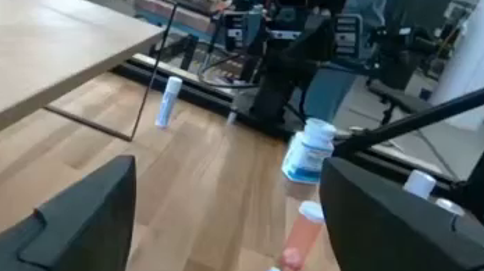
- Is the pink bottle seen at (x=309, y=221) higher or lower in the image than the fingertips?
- Lower.
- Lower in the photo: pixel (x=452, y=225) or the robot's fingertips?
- Pixel (x=452, y=225).
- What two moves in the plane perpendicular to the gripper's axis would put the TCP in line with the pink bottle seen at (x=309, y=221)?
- Right by 9.1 cm; down by 18.7 cm.
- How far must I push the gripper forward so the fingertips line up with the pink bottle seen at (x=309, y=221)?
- 25.1 cm.
